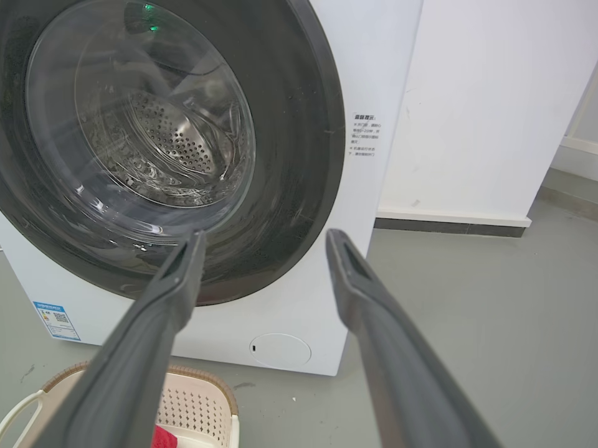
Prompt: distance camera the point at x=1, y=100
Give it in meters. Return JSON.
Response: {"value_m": 0.330}

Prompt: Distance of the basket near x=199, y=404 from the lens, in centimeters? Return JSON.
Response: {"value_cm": 48.1}

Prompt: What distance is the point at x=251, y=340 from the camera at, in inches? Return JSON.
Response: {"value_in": 22.8}

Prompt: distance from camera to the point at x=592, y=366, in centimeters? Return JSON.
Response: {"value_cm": 69.7}

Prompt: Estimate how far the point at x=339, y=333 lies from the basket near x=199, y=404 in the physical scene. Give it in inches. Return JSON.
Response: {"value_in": 10.4}

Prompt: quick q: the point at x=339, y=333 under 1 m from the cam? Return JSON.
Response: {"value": true}

